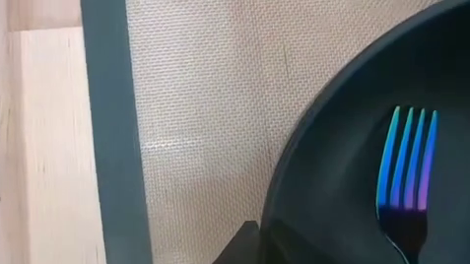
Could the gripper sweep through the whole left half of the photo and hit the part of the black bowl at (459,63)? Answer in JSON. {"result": "no"}
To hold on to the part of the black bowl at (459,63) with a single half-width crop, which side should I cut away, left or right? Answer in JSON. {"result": "left"}
